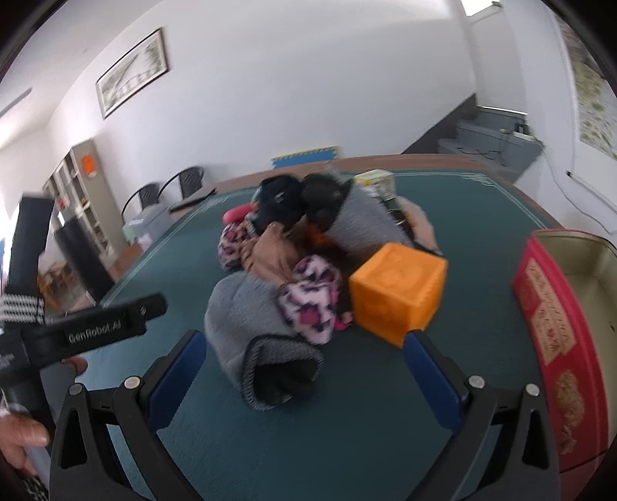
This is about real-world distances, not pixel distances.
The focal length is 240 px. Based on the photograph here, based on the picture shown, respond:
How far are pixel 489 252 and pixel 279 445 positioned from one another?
28.8cm

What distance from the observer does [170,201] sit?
2301 millimetres

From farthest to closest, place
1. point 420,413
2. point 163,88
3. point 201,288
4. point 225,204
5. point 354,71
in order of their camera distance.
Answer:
point 163,88, point 354,71, point 225,204, point 201,288, point 420,413

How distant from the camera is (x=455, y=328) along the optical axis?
0.528 ft

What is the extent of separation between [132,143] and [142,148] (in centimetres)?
18.8

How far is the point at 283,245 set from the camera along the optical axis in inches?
8.45

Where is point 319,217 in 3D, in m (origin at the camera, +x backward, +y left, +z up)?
(-0.194, -0.014, 0.037)

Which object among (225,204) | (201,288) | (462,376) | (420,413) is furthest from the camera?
(225,204)

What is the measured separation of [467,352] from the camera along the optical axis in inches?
5.52

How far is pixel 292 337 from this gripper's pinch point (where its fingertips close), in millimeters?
20

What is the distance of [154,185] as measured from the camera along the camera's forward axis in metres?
2.21

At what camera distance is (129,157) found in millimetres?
2028

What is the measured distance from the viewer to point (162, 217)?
1.602ft

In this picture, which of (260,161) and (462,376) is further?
(260,161)

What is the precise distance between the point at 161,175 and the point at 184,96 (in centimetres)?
92.8

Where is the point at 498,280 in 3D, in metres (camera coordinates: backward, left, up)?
(-0.183, -0.202, -0.018)

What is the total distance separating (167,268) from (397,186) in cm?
44.4

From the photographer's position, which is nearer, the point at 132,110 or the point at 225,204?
the point at 225,204

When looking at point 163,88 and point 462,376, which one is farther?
point 163,88

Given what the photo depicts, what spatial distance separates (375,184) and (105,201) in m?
3.51

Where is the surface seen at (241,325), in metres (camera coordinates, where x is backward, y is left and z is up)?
(-0.147, 0.040, -0.041)

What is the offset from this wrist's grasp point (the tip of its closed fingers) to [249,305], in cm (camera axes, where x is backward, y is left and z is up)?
(-2.5, 3.7, 0.8)

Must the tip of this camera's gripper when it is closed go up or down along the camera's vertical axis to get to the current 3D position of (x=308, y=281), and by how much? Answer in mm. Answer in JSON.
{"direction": "up", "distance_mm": 23}

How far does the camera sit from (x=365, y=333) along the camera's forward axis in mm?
182

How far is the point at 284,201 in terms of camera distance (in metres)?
0.21

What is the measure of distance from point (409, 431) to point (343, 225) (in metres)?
0.16

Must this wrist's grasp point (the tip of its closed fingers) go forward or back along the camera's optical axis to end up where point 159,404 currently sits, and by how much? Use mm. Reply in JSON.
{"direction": "back", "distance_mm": 70}
